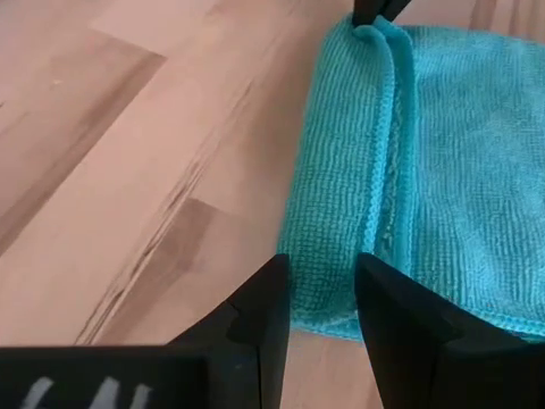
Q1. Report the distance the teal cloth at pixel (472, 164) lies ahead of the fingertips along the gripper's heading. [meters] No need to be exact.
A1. 0.04

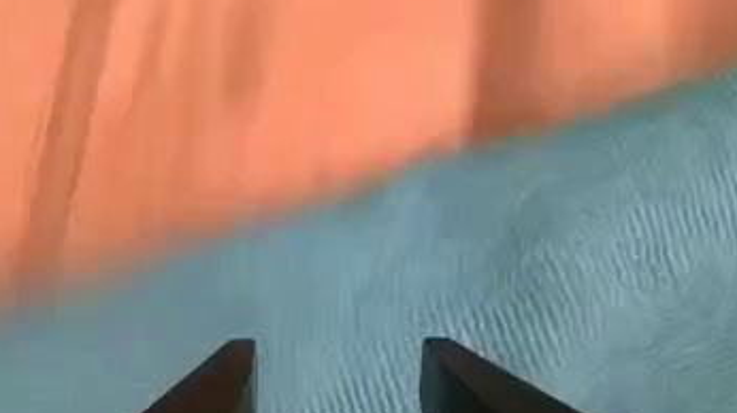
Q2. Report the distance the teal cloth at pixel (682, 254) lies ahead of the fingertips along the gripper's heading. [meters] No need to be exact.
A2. 0.04

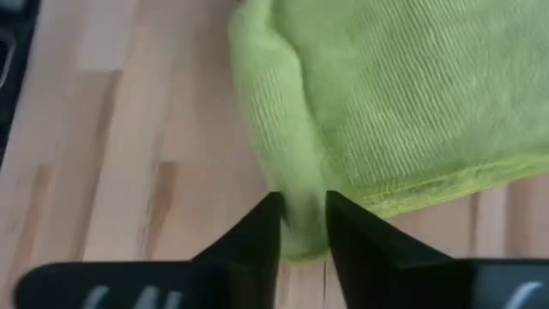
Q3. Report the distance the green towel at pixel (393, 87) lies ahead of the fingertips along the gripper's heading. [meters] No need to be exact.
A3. 0.03

